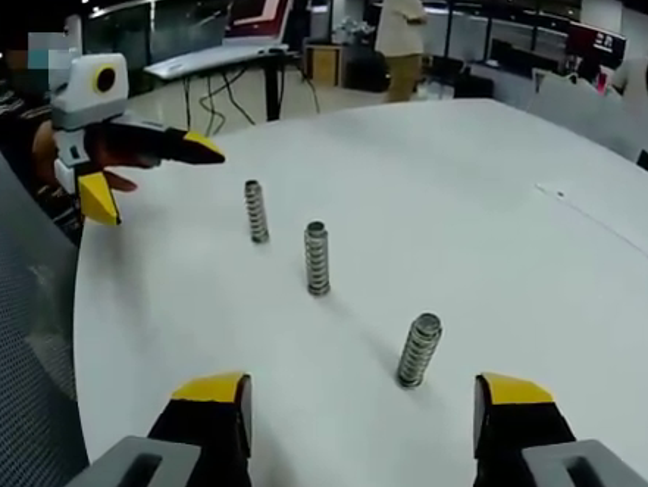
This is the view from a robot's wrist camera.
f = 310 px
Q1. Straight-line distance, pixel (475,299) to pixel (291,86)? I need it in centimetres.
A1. about 492.4 centimetres

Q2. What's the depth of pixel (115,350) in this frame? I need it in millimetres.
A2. about 185 millimetres

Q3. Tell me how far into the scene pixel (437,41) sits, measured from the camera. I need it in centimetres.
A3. about 433.9 centimetres

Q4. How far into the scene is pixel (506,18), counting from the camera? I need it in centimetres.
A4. about 328.8 centimetres

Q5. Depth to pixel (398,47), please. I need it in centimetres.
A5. about 199.0 centimetres

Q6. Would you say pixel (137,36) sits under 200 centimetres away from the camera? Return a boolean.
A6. false

